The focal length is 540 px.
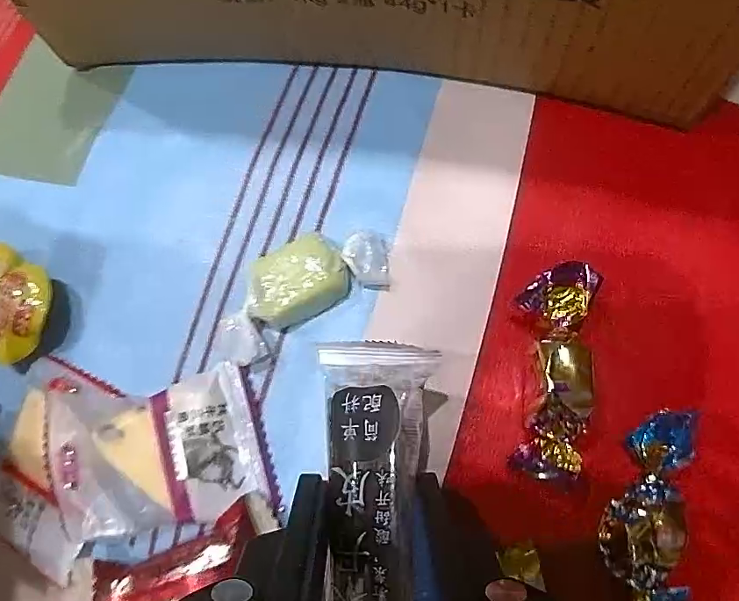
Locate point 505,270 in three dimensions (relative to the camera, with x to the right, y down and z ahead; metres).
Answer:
(0.037, -0.009, 0.146)

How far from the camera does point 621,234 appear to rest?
14.6 centimetres

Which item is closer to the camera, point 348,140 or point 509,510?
point 509,510

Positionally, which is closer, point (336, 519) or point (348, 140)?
point (336, 519)

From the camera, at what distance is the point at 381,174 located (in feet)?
0.512

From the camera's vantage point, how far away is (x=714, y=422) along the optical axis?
130mm

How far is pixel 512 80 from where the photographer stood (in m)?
0.155

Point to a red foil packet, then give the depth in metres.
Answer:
[175,574], 0.116 metres

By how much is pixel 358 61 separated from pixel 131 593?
169 mm

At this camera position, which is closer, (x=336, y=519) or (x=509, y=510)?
(x=336, y=519)

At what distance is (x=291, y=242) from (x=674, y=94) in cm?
12.1

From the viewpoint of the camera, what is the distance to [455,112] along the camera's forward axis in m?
0.160

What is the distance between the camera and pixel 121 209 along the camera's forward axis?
0.528ft

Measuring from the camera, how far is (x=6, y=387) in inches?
5.86

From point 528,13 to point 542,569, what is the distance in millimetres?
145

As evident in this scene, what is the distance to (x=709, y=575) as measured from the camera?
118mm

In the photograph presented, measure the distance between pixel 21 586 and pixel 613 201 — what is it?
223mm

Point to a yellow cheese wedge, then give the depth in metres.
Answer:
(147, 449), 0.127 metres

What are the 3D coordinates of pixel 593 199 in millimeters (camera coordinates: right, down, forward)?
(66, -31, 149)

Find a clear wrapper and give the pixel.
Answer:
(294,288)
